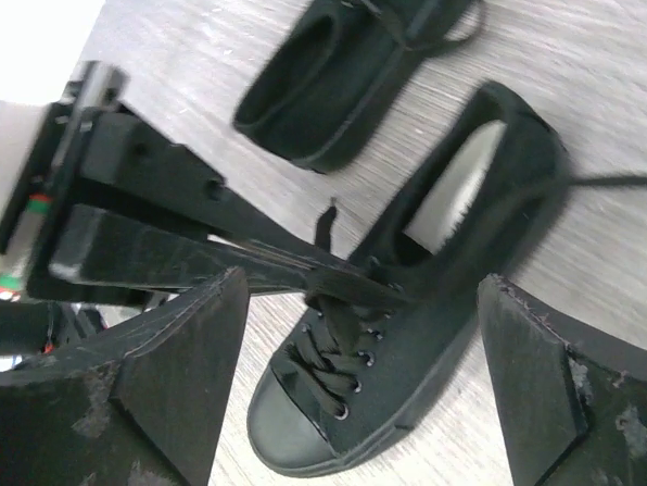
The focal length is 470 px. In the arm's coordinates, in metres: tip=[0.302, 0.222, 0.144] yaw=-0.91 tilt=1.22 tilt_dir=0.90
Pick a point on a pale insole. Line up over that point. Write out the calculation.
Pale insole: pixel (446, 203)
Spot straight below the gripper: (492, 311)
Error right in the image ≈ -0.002 m
Error up in the image ≈ 0.047 m
Image right, in the arm's axes = (cos(yaw), sin(yaw)) = (cos(-0.91), sin(-0.91)) = (0.614, -0.790)
Image up, in the arm's axes = (-sin(yaw), cos(yaw)) = (0.790, 0.614)
Move = error right · image right + error up · image up = -0.002 · (0.614, -0.790) + 0.047 · (0.790, 0.614) = (0.036, 0.030) m
Goal = tip + move = (0.302, 0.222) + (0.036, 0.030) = (0.338, 0.252) m
Distance to move = √(0.036² + 0.030²) = 0.047 m
Lined up to begin with (within 0.02 m)? 0.047 ≥ 0.02, so no
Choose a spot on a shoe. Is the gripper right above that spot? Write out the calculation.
Shoe: pixel (385, 10)
Spot straight below the gripper: (492, 311)
Error right in the image ≈ -0.035 m
Error up in the image ≈ 0.172 m
Image right, in the arm's axes = (cos(yaw), sin(yaw)) = (cos(-0.91), sin(-0.91)) = (0.614, -0.790)
Image up, in the arm's axes = (-sin(yaw), cos(yaw)) = (0.790, 0.614)
Move = error right · image right + error up · image up = -0.035 · (0.614, -0.790) + 0.172 · (0.790, 0.614) = (0.114, 0.133) m
Goal = tip + move = (0.302, 0.222) + (0.114, 0.133) = (0.416, 0.355) m
Distance to move = √(0.114² + 0.133²) = 0.175 m
Lined up (within 0.02 m)? 0.175 ≥ 0.02, so no
